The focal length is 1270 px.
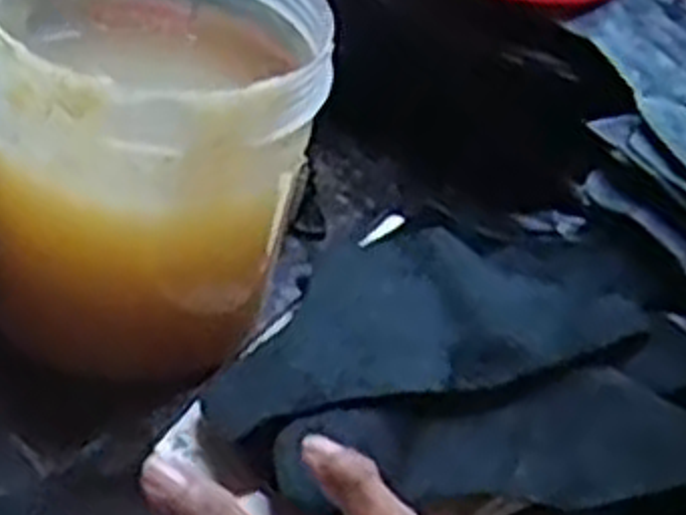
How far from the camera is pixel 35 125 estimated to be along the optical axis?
39.3cm

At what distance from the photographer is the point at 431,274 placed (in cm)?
46.1

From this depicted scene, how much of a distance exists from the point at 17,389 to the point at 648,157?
0.242m

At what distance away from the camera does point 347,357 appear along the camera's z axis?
427mm

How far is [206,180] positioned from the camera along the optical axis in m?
0.406

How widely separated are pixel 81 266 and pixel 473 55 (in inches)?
8.05

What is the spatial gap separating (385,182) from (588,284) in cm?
17.5

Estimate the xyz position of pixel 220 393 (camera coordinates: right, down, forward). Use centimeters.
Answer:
(-4.0, 4.5, 42.1)

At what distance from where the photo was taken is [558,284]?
44.6cm

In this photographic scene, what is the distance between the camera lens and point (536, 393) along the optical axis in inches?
16.55

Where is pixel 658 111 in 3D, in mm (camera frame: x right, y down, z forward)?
(119, -55, 478)

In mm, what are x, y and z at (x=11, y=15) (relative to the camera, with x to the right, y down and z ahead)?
(-116, -84, 450)

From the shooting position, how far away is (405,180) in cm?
60.6

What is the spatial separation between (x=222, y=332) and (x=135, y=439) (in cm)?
7.5

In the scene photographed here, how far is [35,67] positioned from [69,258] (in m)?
0.088

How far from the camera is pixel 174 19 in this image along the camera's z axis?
1.630 ft

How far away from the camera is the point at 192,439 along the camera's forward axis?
423mm
